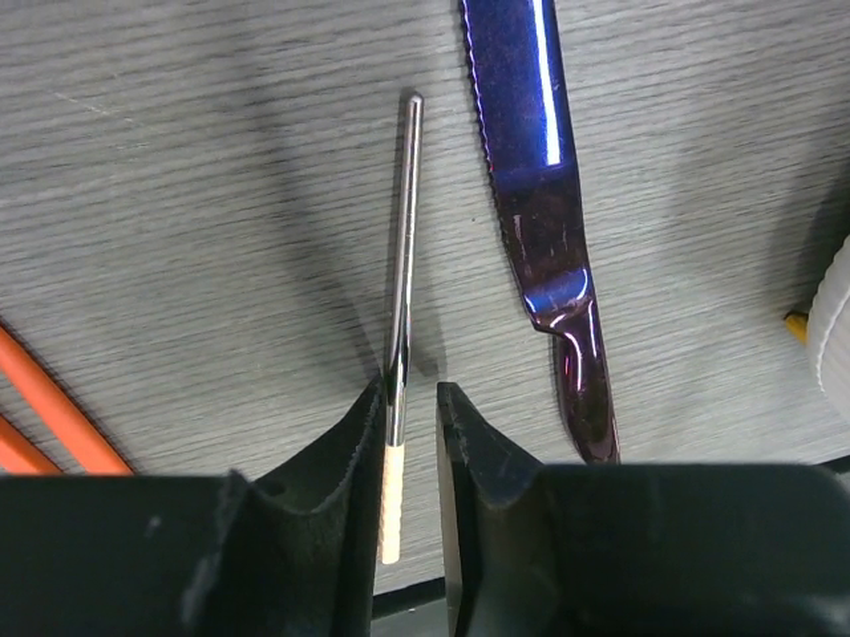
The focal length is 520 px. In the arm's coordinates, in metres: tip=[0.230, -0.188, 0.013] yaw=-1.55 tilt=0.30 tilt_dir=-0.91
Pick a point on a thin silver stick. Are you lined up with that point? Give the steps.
Thin silver stick: at (396, 370)
Where the gripper would land: (413, 382)
Offset right in the picture ≈ -0.005 m
Offset up in the picture ≈ 0.006 m
Picture right, in the arm's axes = (cos(yaw), sin(yaw)) = (cos(-1.55), sin(-1.55)) = (0.021, -1.000)
Picture up, in the arm's axes = (-sin(yaw), cos(yaw)) = (1.000, 0.021)
Move = offset right × picture right + offset up × picture up = -0.005 × (0.021, -1.000) + 0.006 × (1.000, 0.021) = (0.006, 0.005) m
New position = tip + move = (0.230, -0.188) + (0.006, 0.005) = (0.236, -0.183) m
Length of the move = √(0.006² + 0.005²) = 0.008 m
Lined up (within 0.02 m)? 0.008 < 0.02, so yes
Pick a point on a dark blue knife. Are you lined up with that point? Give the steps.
Dark blue knife: at (511, 33)
Where the gripper would land: (413, 382)
Offset right in the picture ≈ 0.018 m
Offset up in the picture ≈ 0.091 m
Picture right, in the arm's axes = (cos(yaw), sin(yaw)) = (cos(-1.55), sin(-1.55)) = (0.021, -1.000)
Picture up, in the arm's axes = (-sin(yaw), cos(yaw)) = (1.000, 0.021)
Move = offset right × picture right + offset up × picture up = 0.018 × (0.021, -1.000) + 0.091 × (1.000, 0.021) = (0.091, -0.016) m
New position = tip + move = (0.230, -0.188) + (0.091, -0.016) = (0.321, -0.204) m
Length of the move = √(0.091² + (-0.016)²) = 0.092 m
Lined up (within 0.02 m)? 0.092 ≥ 0.02, so no
